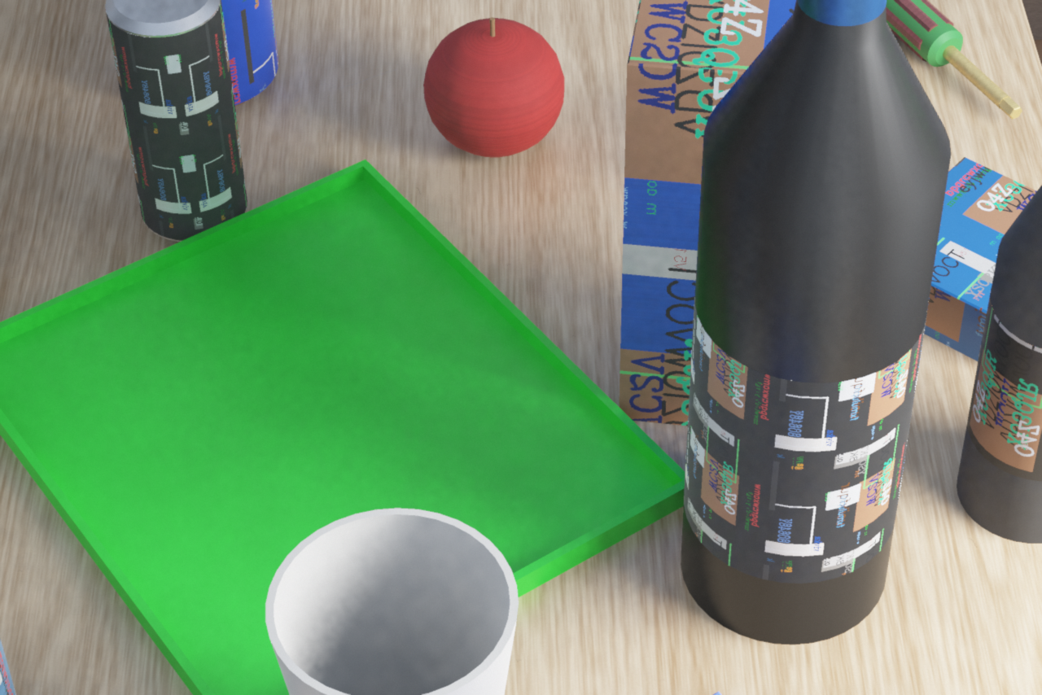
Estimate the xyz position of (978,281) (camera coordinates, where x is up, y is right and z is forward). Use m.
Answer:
(0.031, 0.211, 1.054)

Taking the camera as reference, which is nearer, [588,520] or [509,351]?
[588,520]

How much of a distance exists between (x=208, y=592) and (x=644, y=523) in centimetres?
18.9

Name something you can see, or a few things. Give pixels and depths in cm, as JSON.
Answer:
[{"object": "screwdriver", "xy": [941, 45], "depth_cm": 120.5}]

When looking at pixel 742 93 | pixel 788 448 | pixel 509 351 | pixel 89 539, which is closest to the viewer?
pixel 742 93

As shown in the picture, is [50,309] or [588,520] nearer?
[588,520]

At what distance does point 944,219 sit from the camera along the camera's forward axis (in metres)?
1.085

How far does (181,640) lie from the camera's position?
94.9 cm

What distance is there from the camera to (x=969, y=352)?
3.483 feet

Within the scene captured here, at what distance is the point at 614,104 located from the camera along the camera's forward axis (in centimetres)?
120.3

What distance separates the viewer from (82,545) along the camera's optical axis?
990 millimetres

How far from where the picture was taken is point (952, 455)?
1.021 meters

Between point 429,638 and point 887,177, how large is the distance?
258 mm

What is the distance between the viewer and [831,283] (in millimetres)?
803

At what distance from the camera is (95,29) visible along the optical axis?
4.120ft

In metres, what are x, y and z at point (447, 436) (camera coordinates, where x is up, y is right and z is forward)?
(-0.040, -0.033, 1.029)

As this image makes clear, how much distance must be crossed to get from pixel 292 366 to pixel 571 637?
0.203 metres

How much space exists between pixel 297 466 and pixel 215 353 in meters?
0.084
